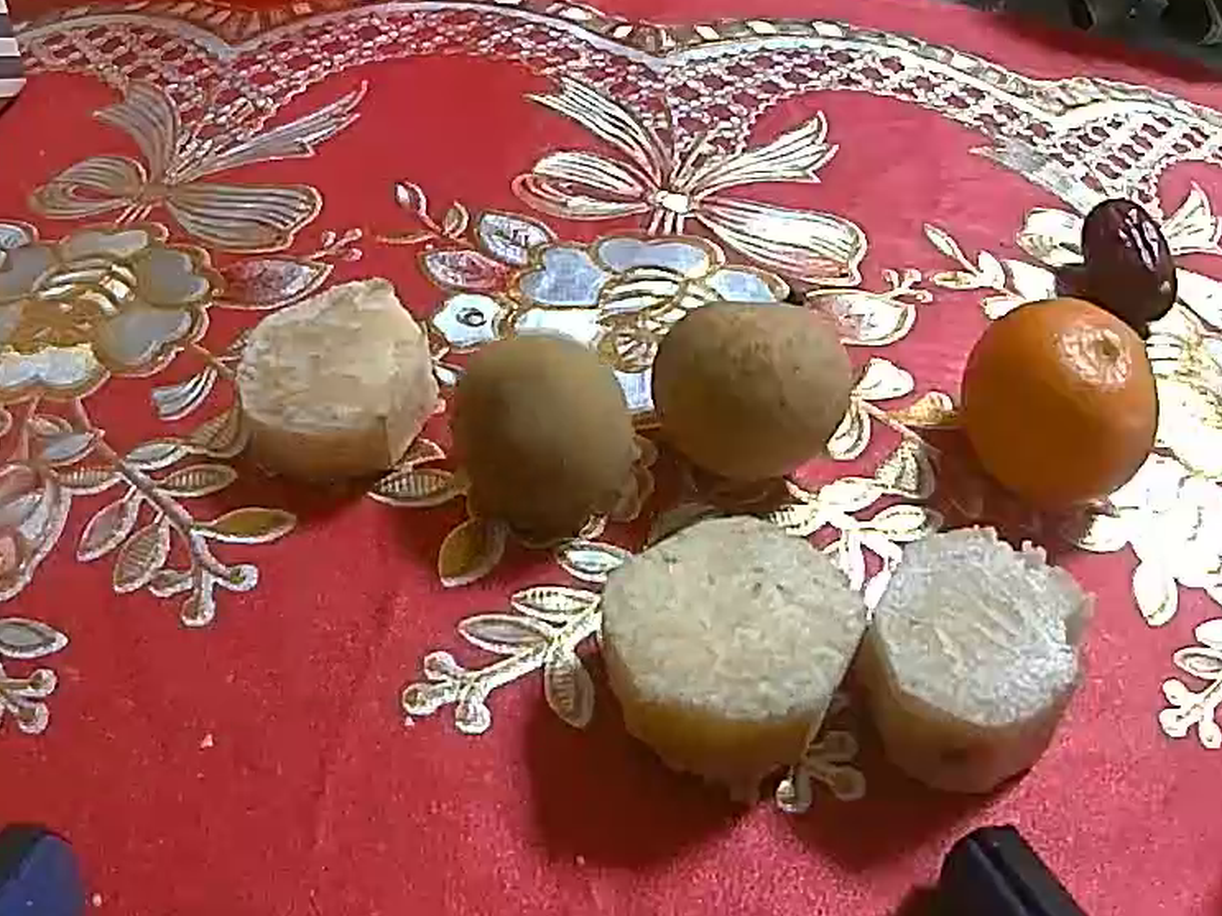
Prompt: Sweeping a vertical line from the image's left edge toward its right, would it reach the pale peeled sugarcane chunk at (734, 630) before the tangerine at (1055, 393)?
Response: yes

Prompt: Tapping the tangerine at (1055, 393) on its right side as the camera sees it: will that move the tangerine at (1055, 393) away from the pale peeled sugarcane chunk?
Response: no

